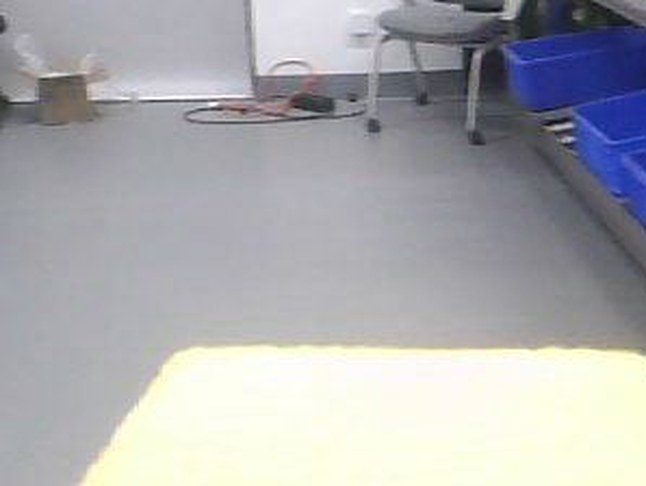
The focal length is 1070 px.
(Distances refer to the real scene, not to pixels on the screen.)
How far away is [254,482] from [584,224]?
3.002 metres

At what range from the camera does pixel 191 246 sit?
9.865 feet

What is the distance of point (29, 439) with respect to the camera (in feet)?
6.895

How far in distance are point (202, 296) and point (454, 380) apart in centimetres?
261.6

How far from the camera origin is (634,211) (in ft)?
7.966

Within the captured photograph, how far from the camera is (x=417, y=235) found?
2.996 m

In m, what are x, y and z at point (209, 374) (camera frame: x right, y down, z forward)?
(-0.011, 0.012, 0.100)

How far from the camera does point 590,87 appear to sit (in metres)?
3.365

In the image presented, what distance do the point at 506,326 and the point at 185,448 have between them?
2382mm

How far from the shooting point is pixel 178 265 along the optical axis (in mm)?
2880

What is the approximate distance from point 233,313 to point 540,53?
145.5 cm

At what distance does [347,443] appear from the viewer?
84mm

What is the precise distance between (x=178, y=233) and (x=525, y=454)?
3067 mm

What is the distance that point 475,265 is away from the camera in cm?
275.7

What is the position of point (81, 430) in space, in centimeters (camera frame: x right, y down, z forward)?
(-46.6, 36.6, 211.4)

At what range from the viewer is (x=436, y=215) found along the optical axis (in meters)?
3.133

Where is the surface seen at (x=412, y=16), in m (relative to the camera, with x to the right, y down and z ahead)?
(0.332, -0.827, 3.973)

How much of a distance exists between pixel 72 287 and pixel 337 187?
0.968m
